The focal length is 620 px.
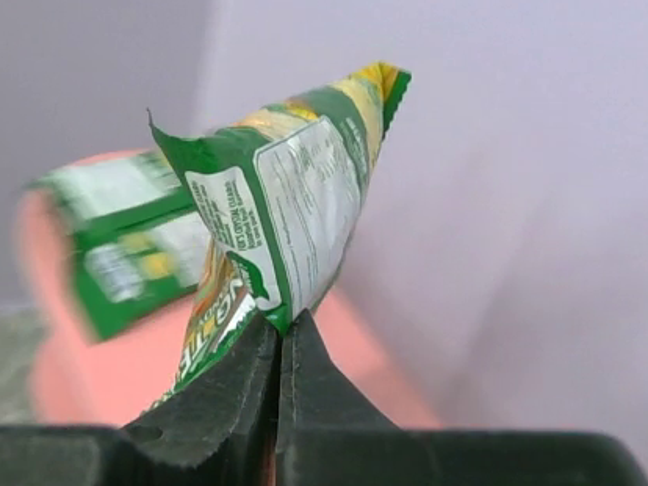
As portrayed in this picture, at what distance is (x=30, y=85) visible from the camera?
1.894 ft

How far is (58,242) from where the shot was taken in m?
0.382

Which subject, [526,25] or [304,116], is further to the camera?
[526,25]

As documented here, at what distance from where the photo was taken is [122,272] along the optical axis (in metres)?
0.363

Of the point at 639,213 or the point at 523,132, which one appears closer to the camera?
the point at 639,213

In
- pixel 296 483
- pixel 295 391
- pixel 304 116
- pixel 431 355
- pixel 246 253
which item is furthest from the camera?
pixel 431 355

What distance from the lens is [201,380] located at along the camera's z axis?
0.316 ft

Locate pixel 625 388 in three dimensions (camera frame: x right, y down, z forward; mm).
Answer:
(181, 87, 373)

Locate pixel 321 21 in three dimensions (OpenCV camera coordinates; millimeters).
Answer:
(-2, -177, 493)

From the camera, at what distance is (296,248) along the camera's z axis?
0.131 m

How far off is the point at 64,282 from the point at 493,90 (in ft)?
0.948

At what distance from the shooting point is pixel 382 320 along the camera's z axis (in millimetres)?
527

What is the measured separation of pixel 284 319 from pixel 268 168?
3.1 centimetres

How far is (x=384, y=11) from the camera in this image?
44.1 centimetres

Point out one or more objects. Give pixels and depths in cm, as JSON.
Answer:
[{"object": "green candy bag", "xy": [293, 193], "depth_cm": 13.2}, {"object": "top board", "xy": [363, 358], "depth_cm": 38.3}]

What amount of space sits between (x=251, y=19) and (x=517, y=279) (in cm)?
33.8

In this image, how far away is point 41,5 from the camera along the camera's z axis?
53.3 cm

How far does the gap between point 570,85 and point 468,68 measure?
71 mm
